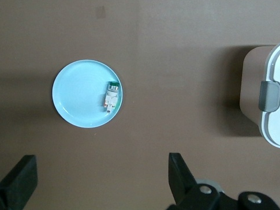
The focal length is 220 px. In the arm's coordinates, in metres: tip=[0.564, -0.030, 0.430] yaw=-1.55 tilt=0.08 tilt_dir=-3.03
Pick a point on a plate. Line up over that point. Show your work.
Plate: pixel (87, 93)
Where the gripper would land: (112, 71)
Gap right in the image ≈ -0.068 m
Gap up in the image ≈ -0.060 m
Image right, in the arm's axes = (cos(yaw), sin(yaw)) = (cos(-1.55), sin(-1.55)) = (0.021, -1.000)
Image up, in the arm's axes = (-sin(yaw), cos(yaw)) = (1.000, 0.021)
Move = gap right × image right + gap up × image up = -0.068 × (0.021, -1.000) + (-0.060) × (1.000, 0.021) = (-0.061, 0.067) m
Goal = tip + move = (0.564, -0.030) + (-0.061, 0.067) = (0.503, 0.037) m
Length of the move = √((-0.061)² + 0.067²) = 0.091 m
Lined up before moving (within 0.02 m)? 0.091 ≥ 0.02, so no
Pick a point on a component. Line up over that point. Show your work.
Component: pixel (112, 97)
Where the gripper would land: (112, 71)
Gap right in the image ≈ -0.003 m
Gap up in the image ≈ -0.065 m
Image right, in the arm's axes = (cos(yaw), sin(yaw)) = (cos(-1.55), sin(-1.55)) = (0.021, -1.000)
Image up, in the arm's axes = (-sin(yaw), cos(yaw)) = (1.000, 0.021)
Move = gap right × image right + gap up × image up = -0.003 × (0.021, -1.000) + (-0.065) × (1.000, 0.021) = (-0.065, 0.002) m
Goal = tip + move = (0.564, -0.030) + (-0.065, 0.002) = (0.499, -0.028) m
Length of the move = √((-0.065)² + 0.002²) = 0.065 m
Lined up before moving (within 0.02 m)? 0.065 ≥ 0.02, so no
